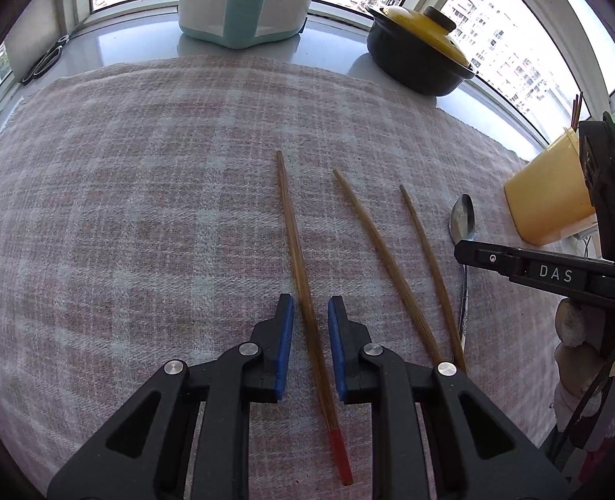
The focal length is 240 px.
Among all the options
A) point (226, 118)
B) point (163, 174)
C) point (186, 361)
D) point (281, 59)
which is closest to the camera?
point (186, 361)

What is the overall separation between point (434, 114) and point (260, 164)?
0.800 ft

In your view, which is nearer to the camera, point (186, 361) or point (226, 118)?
point (186, 361)

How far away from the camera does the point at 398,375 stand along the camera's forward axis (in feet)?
0.214

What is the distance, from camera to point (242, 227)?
13.5cm

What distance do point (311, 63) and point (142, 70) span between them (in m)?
0.183

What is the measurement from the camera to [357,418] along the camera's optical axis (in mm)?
117

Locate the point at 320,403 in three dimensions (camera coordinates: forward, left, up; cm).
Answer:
(11.5, -0.7, -8.4)

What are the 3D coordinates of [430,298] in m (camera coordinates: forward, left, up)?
(0.155, -0.086, -0.035)

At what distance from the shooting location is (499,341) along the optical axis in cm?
16.5

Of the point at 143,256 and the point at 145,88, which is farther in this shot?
the point at 145,88

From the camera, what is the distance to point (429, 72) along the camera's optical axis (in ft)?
0.709

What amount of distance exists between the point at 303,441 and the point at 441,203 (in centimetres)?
20.7

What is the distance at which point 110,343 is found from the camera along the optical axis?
0.092 m

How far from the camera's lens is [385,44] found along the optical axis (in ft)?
0.714

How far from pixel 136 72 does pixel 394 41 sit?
29.4 centimetres

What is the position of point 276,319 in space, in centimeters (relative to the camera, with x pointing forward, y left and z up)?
(9.9, 1.3, -2.9)

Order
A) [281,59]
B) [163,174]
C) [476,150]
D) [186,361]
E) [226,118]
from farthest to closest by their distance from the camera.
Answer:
[476,150], [281,59], [226,118], [163,174], [186,361]

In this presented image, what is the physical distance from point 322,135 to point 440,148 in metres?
0.141

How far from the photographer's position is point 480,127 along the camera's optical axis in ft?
0.980

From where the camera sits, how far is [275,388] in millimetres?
66

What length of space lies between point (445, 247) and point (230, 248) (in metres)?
0.159

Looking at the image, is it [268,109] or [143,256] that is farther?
[268,109]
